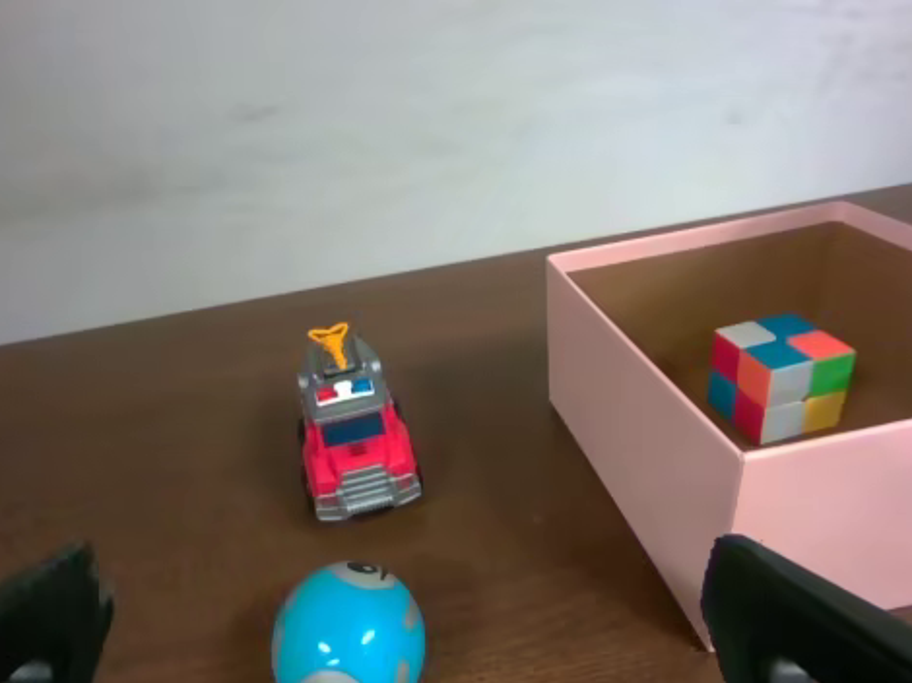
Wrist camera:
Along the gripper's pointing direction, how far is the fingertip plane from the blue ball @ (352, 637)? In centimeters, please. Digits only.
8.6

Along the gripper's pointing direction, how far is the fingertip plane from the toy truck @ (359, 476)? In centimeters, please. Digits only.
19.4

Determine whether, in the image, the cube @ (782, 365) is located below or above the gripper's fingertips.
Above.

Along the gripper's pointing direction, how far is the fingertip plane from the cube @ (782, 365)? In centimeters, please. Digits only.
22.2

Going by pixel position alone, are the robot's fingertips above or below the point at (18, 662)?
Above.

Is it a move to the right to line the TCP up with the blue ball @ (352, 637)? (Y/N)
N.

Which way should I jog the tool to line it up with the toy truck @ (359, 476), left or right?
left

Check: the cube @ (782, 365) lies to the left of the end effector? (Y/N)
N.

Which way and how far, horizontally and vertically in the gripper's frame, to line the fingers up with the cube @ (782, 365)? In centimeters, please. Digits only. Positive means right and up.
(19.6, -7.9)

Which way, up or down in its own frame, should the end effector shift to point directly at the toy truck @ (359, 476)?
down

